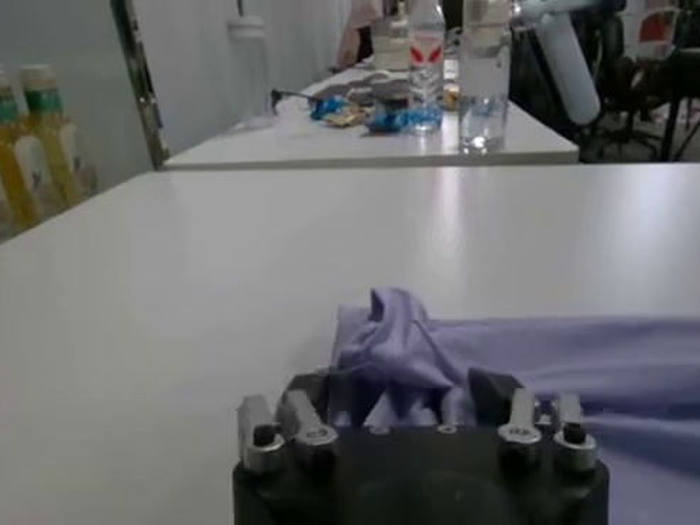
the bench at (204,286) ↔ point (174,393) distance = 0.116 m
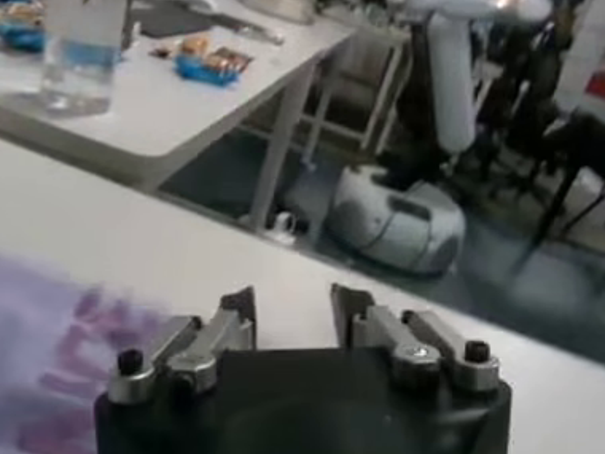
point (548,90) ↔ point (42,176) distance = 3.567 m
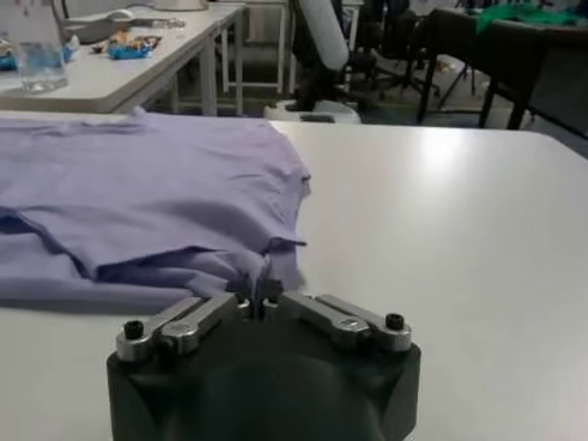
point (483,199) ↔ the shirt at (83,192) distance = 0.342 m
